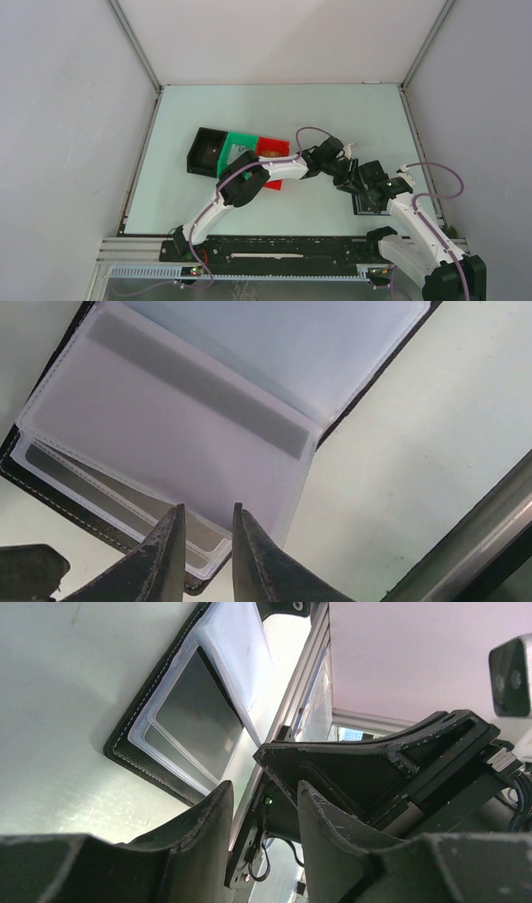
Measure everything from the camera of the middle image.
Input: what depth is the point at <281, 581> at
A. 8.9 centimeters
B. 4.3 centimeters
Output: A
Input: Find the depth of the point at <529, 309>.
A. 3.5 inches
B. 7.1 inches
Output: B
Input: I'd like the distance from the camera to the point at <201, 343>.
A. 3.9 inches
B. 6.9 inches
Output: B
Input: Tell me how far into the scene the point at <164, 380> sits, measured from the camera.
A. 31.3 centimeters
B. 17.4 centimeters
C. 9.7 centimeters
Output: B
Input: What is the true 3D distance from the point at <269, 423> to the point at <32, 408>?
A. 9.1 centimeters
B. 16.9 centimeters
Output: A
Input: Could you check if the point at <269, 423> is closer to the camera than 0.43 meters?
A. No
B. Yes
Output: B
